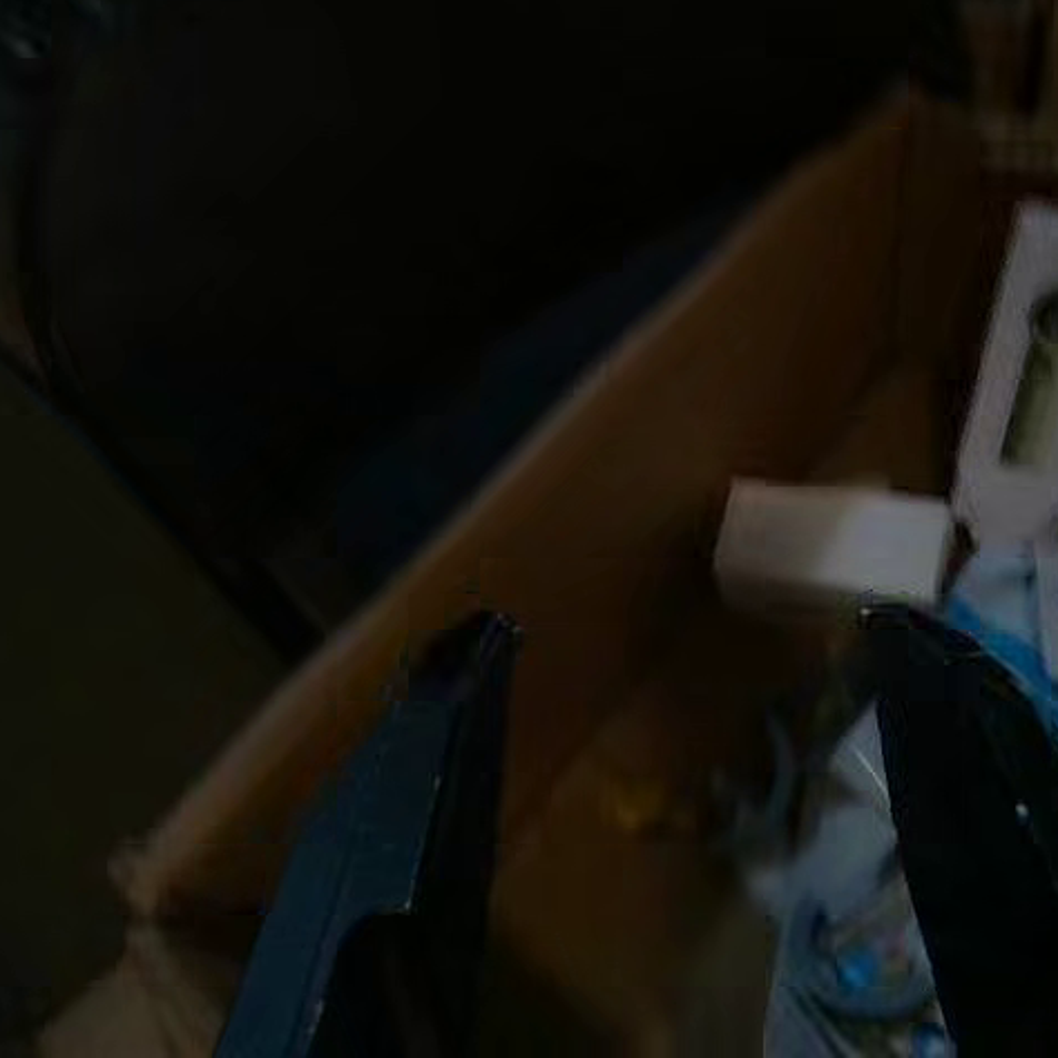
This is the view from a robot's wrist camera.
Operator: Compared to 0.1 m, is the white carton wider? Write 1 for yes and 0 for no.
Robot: 0
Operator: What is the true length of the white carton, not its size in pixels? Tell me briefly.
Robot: Maybe 0.09 m.
